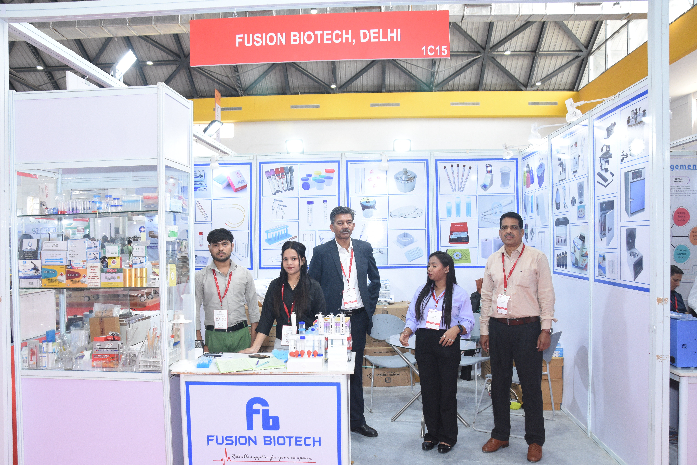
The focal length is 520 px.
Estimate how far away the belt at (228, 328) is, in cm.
385.0
